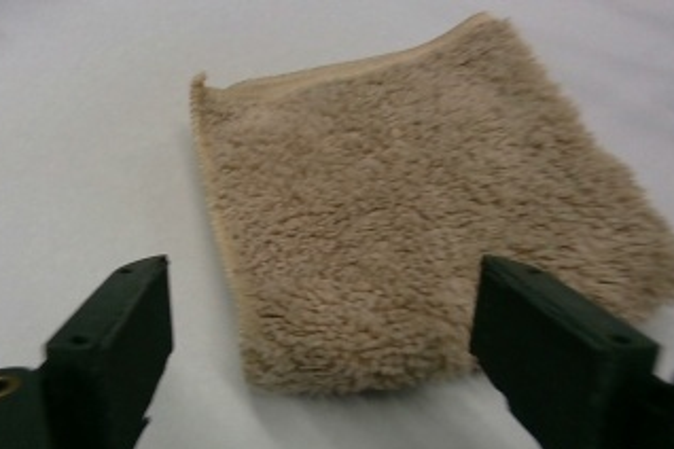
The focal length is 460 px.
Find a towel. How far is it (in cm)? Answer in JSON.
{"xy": [408, 162], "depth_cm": 15.6}
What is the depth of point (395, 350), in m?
0.127
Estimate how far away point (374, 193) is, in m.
0.151
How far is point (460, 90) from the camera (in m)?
0.171
